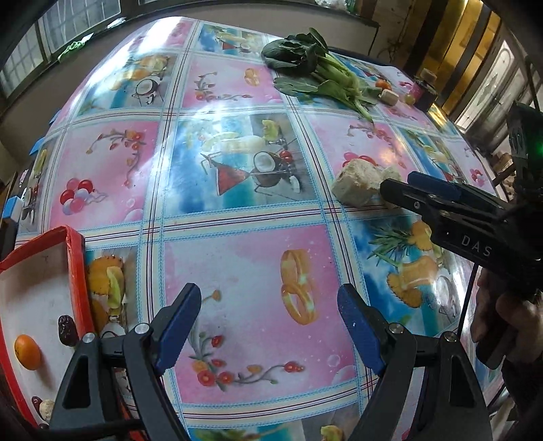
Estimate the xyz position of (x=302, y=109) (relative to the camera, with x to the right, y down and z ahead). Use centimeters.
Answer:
(4.1, -14.9, 22.8)

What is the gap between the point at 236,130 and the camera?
0.200 metres

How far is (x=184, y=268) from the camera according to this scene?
0.141 metres

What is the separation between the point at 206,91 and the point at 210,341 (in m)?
0.278

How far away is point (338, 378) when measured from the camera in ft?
0.382

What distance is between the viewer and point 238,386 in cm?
11.0

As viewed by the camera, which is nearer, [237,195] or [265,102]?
[237,195]

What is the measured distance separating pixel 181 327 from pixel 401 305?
0.165m

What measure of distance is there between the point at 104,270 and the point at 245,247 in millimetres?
123

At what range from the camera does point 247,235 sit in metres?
0.155

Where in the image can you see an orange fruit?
[27,351]

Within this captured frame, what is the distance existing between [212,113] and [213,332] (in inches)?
8.79

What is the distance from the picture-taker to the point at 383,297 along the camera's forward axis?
0.473ft

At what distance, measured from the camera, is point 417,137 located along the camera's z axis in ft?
0.811

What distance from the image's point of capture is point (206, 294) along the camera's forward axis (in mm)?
135

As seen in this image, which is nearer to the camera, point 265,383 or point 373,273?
point 265,383

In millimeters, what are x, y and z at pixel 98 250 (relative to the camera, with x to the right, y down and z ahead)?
(-148, 18, 137)

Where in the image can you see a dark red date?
(66, 329)

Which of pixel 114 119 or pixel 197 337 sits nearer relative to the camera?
pixel 197 337
